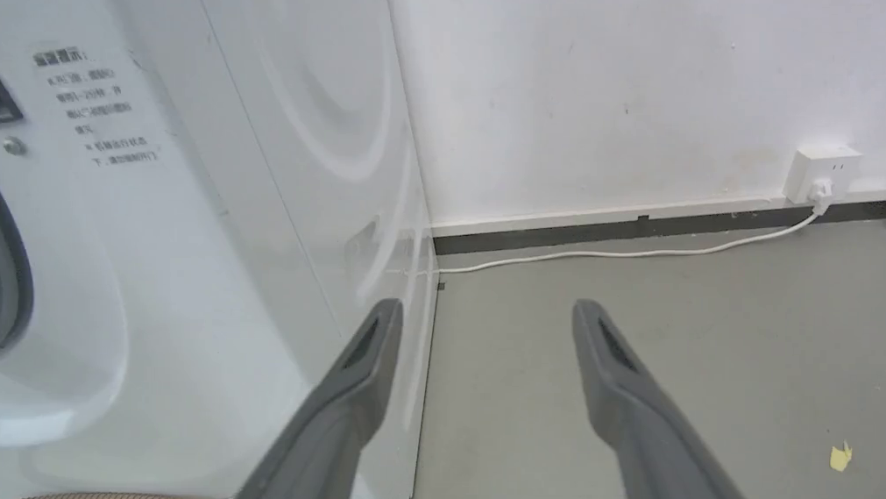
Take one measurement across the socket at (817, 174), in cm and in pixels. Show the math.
Physical span ≈ 11.8 cm
Edges: (789, 174), (858, 174)
Span in pixels = 858 - 789 = 69 px
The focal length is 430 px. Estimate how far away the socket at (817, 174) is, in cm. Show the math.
Distance from the camera = focal length · physical span / span in pixels = 430 · 11.8 / 69 = 73.5 cm
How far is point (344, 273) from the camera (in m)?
0.336
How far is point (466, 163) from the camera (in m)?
0.739
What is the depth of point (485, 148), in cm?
72.2
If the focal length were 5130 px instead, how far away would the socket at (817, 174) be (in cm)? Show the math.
Distance from the camera = focal length · physical span / span in pixels = 5130 · 11.8 / 69 = 877.3 cm
